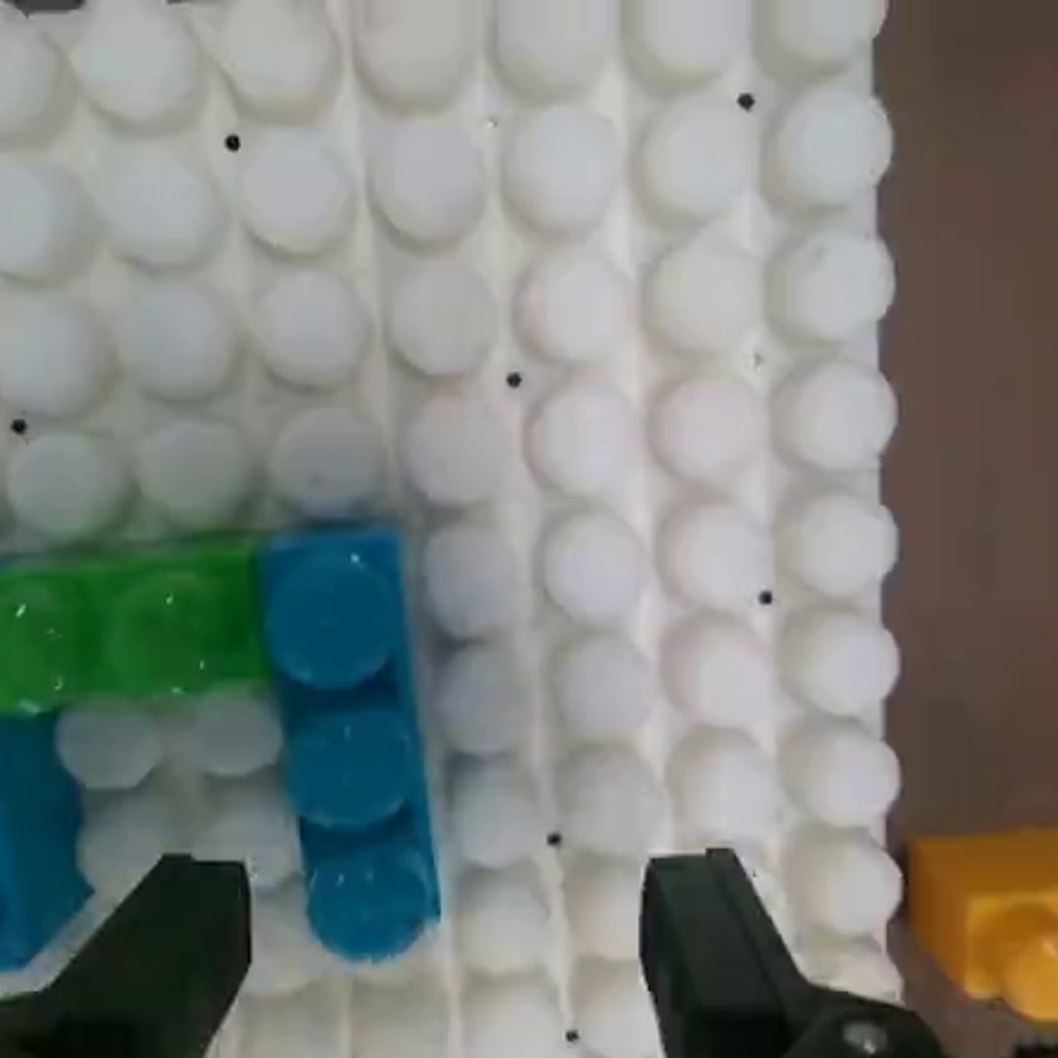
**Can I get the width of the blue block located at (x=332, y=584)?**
Looks like 0.029 m.

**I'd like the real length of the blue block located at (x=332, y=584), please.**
It's about 0.095 m long.

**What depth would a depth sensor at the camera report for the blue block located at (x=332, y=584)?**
About 0.188 m from the camera.

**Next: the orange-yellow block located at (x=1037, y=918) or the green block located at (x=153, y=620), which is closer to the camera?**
The green block is closer to the camera.

